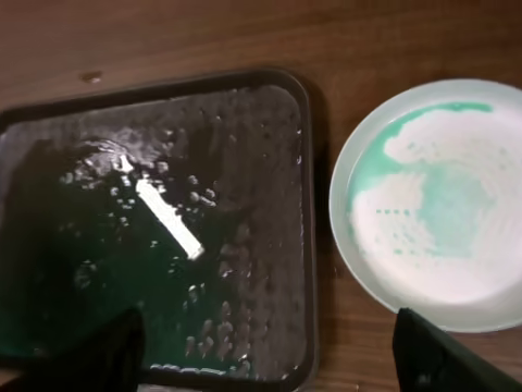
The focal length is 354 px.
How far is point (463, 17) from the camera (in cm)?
29.9
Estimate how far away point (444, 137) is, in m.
0.282
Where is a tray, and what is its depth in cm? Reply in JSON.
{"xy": [141, 228], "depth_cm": 36.1}
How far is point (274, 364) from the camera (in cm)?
30.6
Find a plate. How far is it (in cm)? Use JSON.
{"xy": [468, 207], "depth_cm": 27.5}
